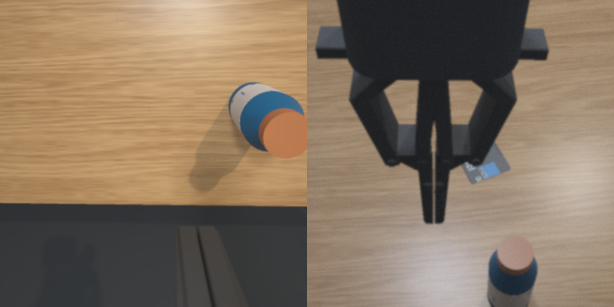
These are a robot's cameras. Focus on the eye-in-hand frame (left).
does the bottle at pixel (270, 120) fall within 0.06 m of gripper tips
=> Nope.
